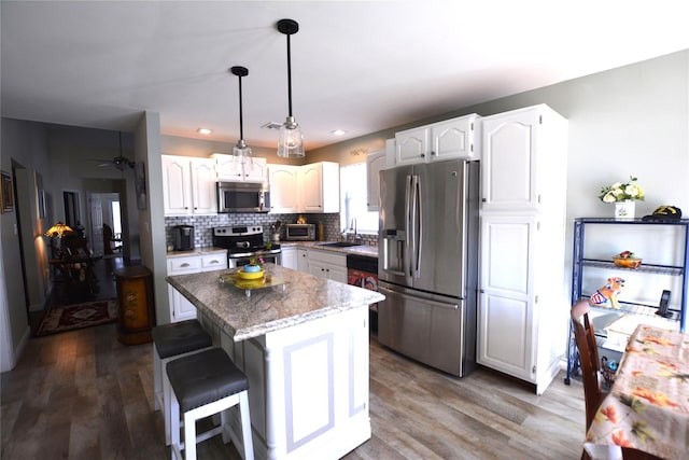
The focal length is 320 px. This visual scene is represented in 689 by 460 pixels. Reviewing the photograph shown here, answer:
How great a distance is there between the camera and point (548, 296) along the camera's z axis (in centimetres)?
255

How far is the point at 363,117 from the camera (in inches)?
143

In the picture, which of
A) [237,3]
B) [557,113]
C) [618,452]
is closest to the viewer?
[618,452]

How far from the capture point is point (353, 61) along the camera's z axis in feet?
7.39

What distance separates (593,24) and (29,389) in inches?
186

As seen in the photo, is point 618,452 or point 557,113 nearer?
point 618,452

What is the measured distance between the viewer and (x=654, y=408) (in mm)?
1022

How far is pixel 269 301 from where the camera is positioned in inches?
70.2

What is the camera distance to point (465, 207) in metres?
2.55

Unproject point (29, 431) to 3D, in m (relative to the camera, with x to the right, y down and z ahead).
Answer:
(-2.06, 1.32, 2.11)

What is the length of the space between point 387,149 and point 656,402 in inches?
103

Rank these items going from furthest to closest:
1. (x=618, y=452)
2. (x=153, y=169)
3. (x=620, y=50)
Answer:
(x=153, y=169)
(x=620, y=50)
(x=618, y=452)

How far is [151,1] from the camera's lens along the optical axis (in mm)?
1573

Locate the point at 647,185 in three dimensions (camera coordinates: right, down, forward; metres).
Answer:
(2.17, -0.32, 2.31)

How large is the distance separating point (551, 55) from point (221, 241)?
416 cm

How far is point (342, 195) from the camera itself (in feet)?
16.0

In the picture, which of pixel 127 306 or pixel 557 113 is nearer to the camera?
pixel 557 113

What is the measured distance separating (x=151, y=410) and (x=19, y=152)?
13.1 feet

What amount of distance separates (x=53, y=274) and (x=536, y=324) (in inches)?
337

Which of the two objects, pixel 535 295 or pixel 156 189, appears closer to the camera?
pixel 535 295

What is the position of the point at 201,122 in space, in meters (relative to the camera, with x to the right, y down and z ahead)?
(-1.64, -1.24, 3.71)

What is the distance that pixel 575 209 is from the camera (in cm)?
264

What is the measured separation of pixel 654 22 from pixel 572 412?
2.46m
